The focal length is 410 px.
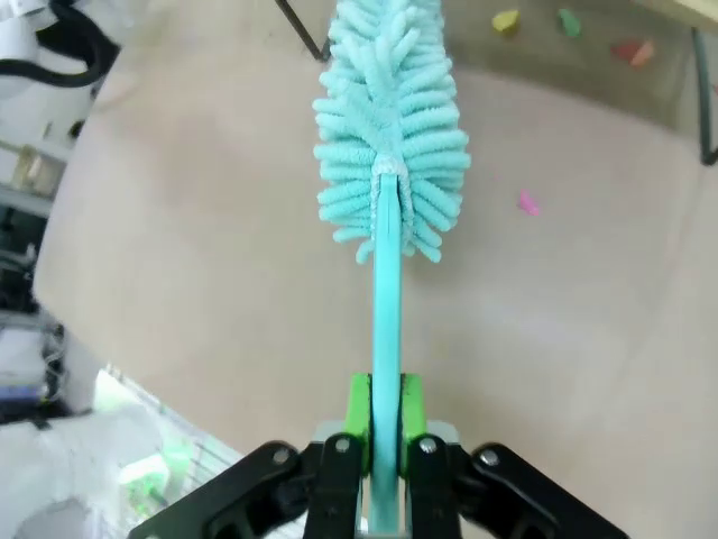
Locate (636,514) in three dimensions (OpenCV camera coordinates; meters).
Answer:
(0.236, 0.199, 0.241)

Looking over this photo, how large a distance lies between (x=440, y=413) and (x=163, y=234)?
1.117 ft

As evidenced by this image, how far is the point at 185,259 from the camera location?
0.400 m

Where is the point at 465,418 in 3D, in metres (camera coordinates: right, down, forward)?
(0.086, 0.110, 0.301)

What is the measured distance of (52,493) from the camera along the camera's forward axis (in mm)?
346

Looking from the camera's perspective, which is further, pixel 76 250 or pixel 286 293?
pixel 76 250

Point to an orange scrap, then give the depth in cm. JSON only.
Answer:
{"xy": [636, 51], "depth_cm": 28.4}

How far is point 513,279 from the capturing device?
0.304 m

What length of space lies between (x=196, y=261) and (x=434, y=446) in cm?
35.4

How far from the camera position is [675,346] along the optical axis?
0.254 metres

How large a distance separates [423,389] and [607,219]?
20.6 centimetres

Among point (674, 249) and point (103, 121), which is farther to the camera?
point (103, 121)

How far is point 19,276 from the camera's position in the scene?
1.453 meters

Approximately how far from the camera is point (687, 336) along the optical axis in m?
0.252

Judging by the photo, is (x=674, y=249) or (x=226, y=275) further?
(x=226, y=275)

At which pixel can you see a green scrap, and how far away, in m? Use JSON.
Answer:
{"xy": [568, 19], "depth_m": 0.308}

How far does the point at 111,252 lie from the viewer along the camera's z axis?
0.441m

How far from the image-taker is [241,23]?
42.6 centimetres

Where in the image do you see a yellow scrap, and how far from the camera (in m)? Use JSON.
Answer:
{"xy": [506, 19], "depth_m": 0.323}

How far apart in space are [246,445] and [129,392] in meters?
0.344
